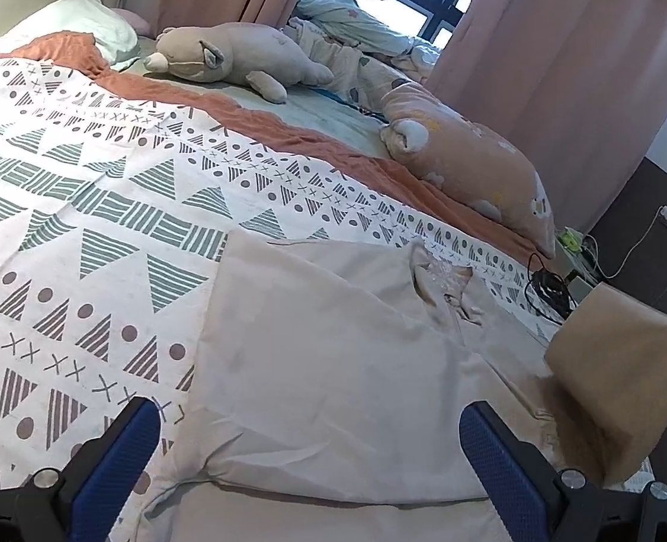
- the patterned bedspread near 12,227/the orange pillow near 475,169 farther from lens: the orange pillow
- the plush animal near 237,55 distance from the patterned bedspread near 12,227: 78.5 centimetres
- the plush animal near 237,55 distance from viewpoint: 83.5 centimetres
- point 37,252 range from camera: 26.3 centimetres
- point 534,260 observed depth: 87.0 centimetres
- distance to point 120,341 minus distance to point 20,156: -8.5 centimetres
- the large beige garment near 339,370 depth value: 32.7 centimetres
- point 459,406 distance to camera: 36.8 centimetres
